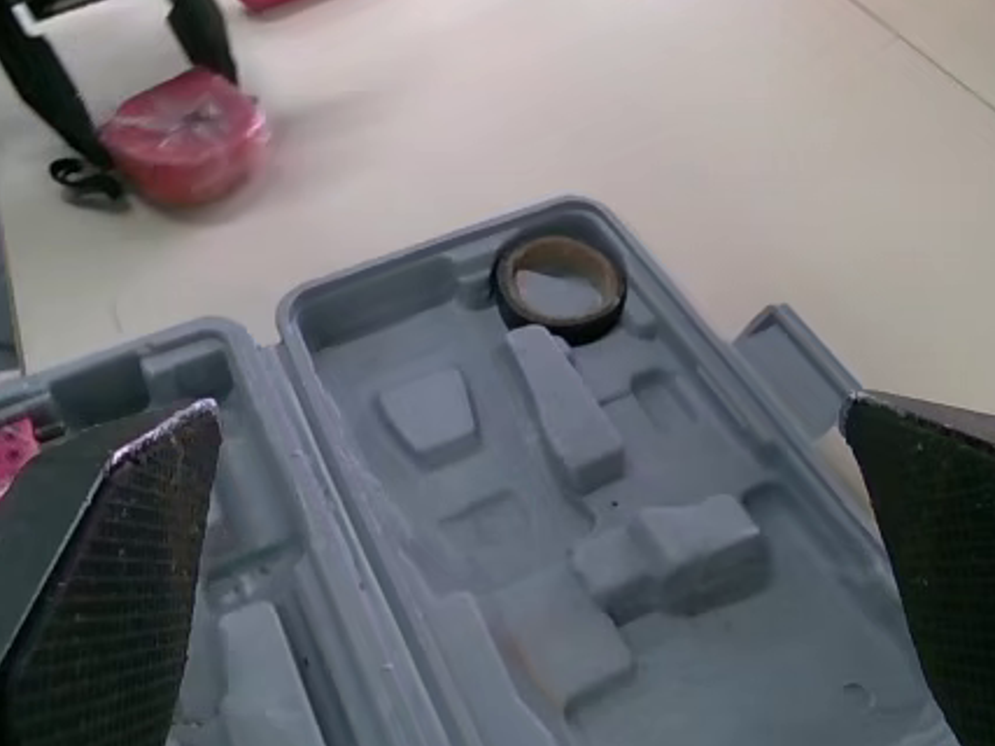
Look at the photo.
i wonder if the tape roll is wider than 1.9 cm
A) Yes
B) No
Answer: A
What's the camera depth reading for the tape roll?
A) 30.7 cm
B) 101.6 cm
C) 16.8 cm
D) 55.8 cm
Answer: A
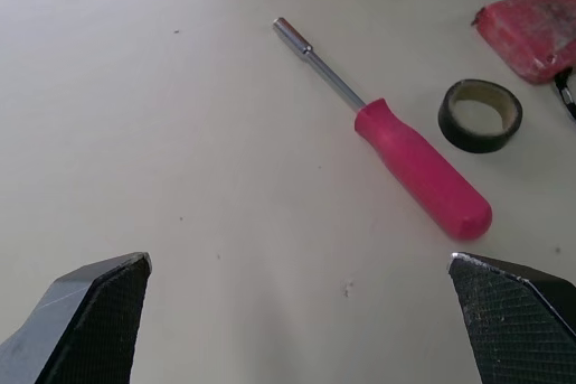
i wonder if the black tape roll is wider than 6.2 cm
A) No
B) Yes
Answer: A
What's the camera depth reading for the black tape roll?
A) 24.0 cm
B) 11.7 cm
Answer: A
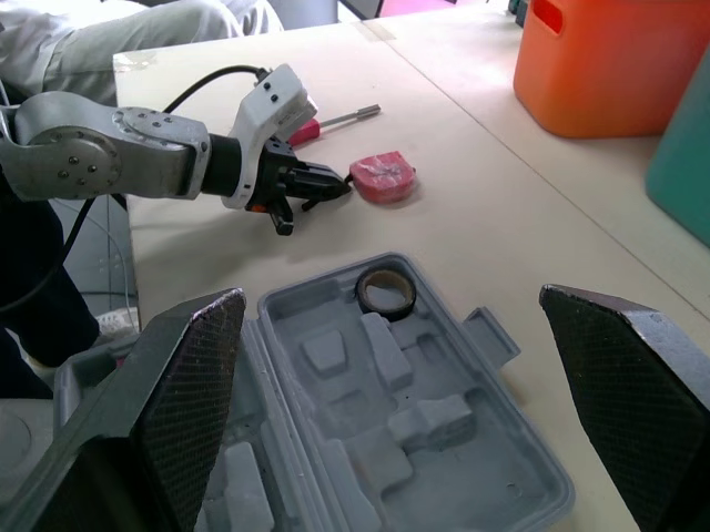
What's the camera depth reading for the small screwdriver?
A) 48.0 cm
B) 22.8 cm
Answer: A
